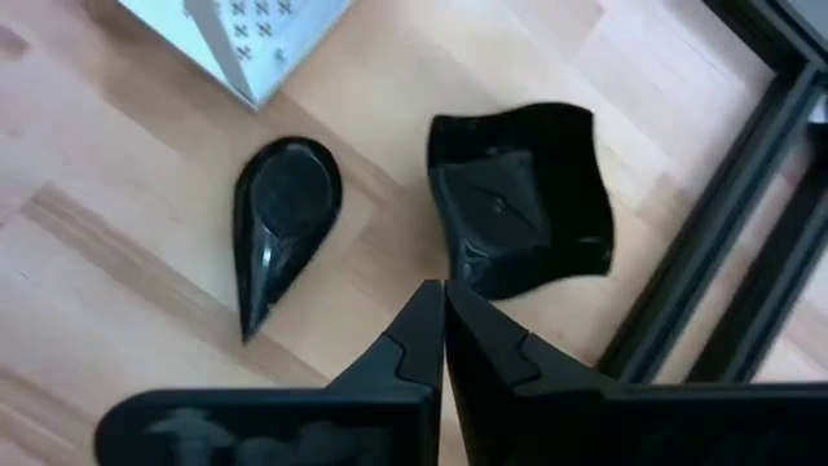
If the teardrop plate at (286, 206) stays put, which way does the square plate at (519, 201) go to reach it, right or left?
Left.
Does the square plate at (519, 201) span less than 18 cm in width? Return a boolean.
True
